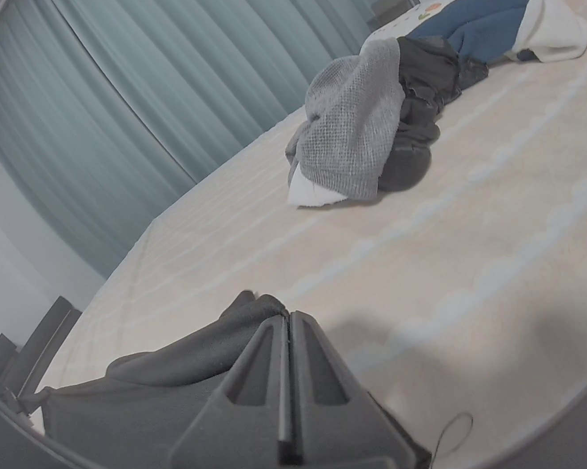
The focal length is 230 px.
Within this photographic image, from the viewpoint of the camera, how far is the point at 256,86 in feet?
3.949

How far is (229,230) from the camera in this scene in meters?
0.385

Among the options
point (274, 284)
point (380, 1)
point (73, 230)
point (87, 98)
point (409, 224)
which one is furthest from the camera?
point (73, 230)

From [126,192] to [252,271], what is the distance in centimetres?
182.7

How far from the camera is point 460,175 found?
0.162 meters

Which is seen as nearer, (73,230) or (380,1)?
(380,1)

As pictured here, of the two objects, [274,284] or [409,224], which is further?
[274,284]

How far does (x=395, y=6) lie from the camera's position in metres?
0.780

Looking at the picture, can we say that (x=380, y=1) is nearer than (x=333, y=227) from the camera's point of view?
No

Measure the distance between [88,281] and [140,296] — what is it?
2139mm

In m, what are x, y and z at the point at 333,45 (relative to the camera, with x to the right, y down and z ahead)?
(0.260, -1.145, 1.114)

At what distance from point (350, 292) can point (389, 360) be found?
5.6 centimetres

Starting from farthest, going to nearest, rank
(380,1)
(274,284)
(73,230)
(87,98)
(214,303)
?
(73,230), (87,98), (380,1), (214,303), (274,284)

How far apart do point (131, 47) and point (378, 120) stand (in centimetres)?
171.4

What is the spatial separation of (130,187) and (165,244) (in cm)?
129.5

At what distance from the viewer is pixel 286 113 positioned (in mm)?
1304

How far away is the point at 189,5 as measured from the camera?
0.870 meters

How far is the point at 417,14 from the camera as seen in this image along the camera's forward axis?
0.411 metres

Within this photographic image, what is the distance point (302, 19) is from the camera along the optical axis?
999mm

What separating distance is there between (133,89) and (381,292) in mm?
1762

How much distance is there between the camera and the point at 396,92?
0.670 feet

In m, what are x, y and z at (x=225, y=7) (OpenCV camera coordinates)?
(-0.392, -1.304, 0.913)

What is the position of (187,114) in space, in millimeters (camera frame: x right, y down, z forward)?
(-684, -751, 1258)
